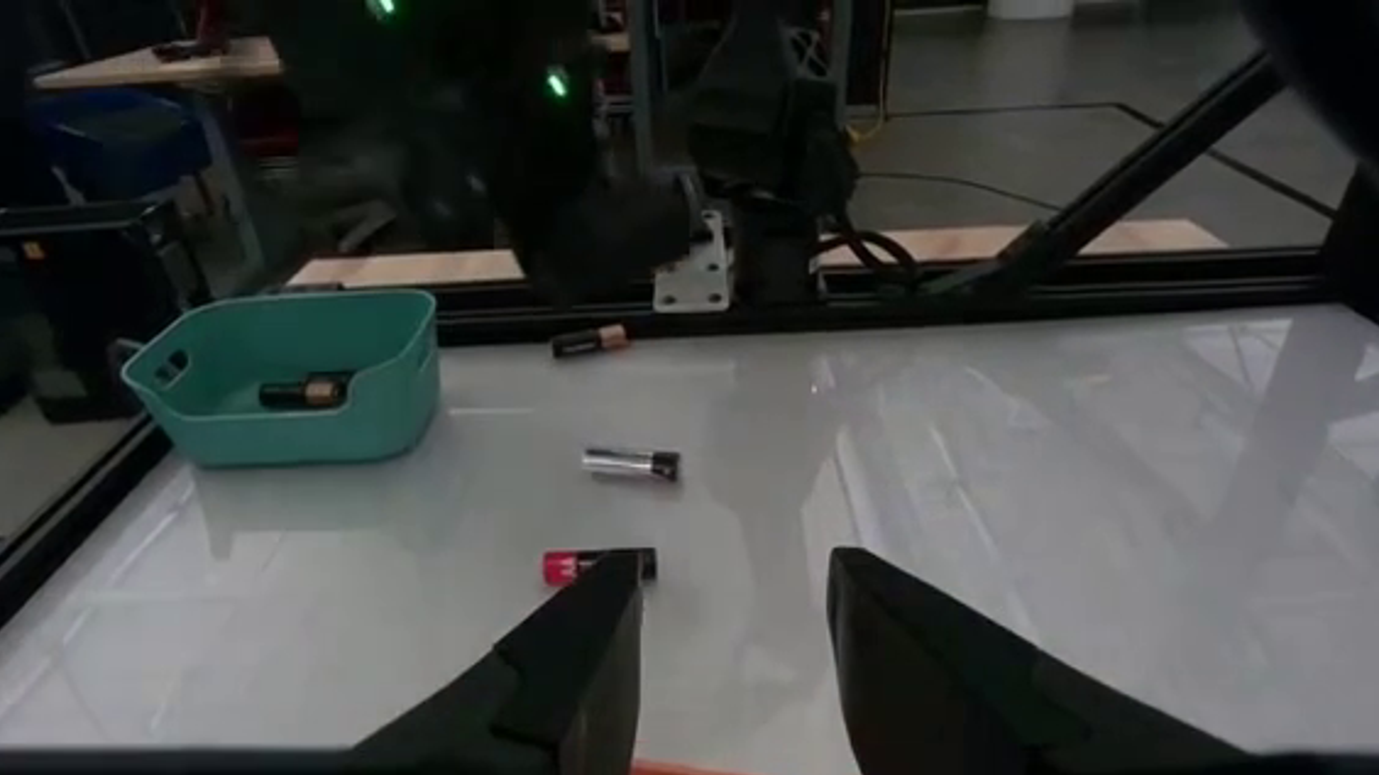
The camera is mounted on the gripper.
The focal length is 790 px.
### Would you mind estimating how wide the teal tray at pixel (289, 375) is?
15.6 centimeters

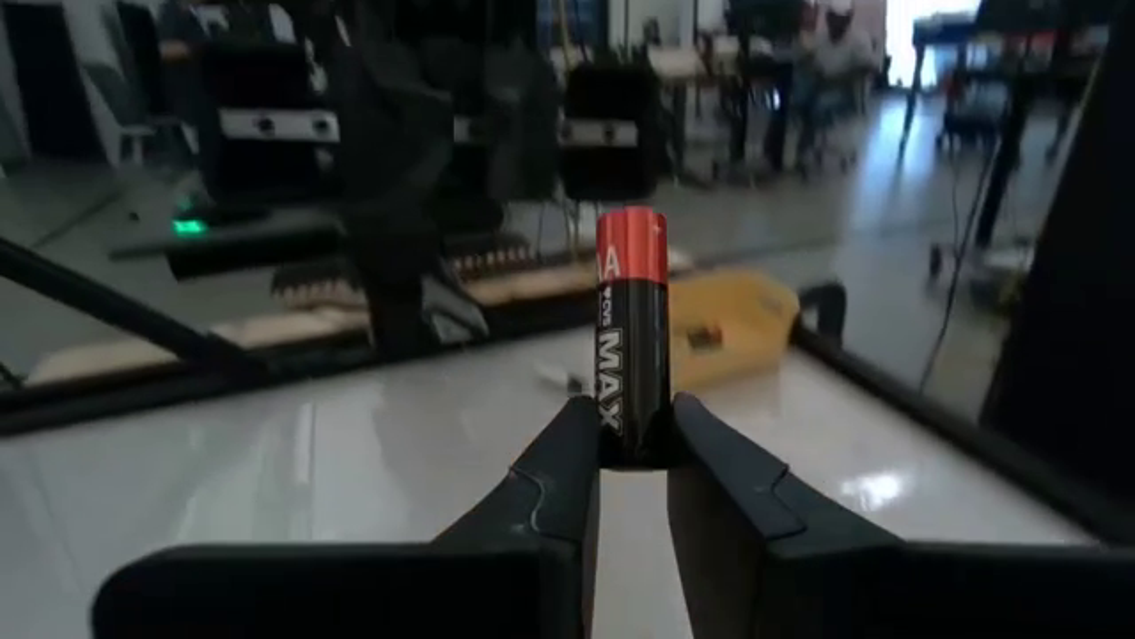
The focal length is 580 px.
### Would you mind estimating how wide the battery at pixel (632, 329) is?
1.3 centimeters

